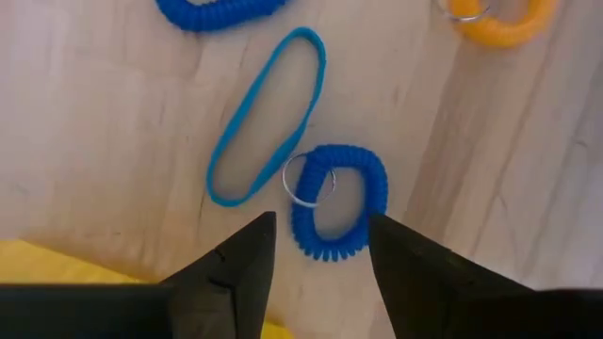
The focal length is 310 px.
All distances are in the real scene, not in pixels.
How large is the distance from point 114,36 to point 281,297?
0.13 metres

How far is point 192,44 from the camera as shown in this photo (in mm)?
117

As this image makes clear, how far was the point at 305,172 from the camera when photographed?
5.26 inches

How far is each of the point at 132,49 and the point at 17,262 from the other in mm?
89

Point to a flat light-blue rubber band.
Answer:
[267, 115]

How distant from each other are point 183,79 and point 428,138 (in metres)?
0.11

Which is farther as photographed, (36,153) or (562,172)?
(562,172)

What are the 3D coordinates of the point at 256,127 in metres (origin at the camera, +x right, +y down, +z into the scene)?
(-0.018, -0.018, 0.128)

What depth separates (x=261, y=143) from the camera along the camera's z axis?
130 millimetres

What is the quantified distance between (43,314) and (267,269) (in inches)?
2.35

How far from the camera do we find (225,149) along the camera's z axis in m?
0.13

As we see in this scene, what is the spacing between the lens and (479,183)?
15.8 cm

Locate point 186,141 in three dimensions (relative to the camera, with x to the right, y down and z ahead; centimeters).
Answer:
(-4.6, -1.2, 12.4)

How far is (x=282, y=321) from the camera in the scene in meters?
0.15

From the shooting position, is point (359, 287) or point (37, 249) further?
point (359, 287)

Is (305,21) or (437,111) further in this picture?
(437,111)

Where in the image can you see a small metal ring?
(316, 204)

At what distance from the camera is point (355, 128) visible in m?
0.14

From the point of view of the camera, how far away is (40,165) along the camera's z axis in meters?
0.11
